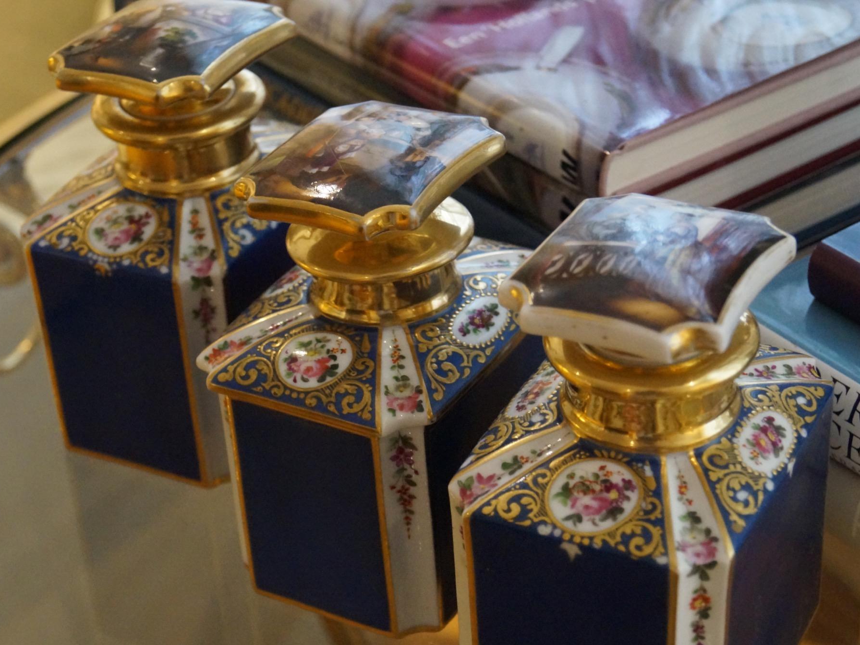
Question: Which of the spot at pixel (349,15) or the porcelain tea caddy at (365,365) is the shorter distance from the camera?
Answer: Closer: the porcelain tea caddy at (365,365)

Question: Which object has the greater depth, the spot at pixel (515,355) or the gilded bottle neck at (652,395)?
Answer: That would be the spot at pixel (515,355).

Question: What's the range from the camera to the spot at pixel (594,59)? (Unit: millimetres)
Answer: It's roughly 666 millimetres from the lens.

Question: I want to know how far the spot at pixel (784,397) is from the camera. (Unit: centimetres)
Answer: It's about 53.9 centimetres away.

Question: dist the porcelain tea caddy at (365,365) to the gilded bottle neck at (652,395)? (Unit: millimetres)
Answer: Around 94 millimetres, point to point.

